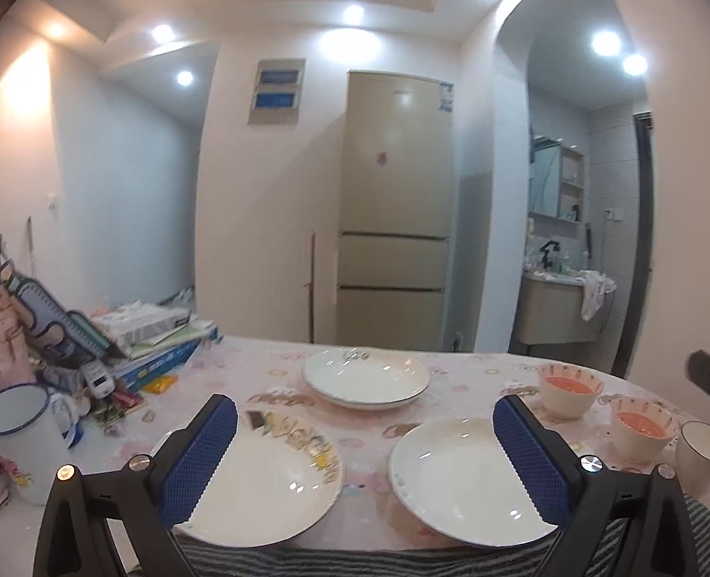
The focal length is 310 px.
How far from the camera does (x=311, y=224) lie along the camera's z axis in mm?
1781

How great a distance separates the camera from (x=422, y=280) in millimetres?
1409

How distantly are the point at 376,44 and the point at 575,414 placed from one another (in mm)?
2235

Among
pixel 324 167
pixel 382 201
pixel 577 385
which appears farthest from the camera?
pixel 324 167

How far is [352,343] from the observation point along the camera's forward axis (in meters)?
1.437

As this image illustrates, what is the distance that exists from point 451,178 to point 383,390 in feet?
3.860

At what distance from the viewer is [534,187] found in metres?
1.861

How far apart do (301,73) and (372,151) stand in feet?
3.043

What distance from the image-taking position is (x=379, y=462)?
0.973 feet

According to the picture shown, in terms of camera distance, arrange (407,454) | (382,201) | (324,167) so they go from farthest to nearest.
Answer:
1. (324,167)
2. (382,201)
3. (407,454)

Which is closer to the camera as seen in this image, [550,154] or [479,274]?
[479,274]

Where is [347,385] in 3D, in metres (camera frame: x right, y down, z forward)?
(-0.013, 0.154, 0.476)

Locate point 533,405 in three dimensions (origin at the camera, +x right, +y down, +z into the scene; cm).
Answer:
(28.6, 18.4, 41.1)

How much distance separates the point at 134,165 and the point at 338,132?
83.18 inches

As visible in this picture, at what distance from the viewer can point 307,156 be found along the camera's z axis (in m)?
1.717

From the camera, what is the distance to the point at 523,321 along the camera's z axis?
5.401 ft

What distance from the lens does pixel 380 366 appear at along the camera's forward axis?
1.824ft

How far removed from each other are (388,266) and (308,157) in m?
0.873

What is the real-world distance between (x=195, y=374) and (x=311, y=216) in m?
1.436

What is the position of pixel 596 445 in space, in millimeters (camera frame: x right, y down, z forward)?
(329, 208, 285)

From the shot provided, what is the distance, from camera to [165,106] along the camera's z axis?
243.0cm

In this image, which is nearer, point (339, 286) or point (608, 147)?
point (339, 286)

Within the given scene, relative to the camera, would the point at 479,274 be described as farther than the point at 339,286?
Yes
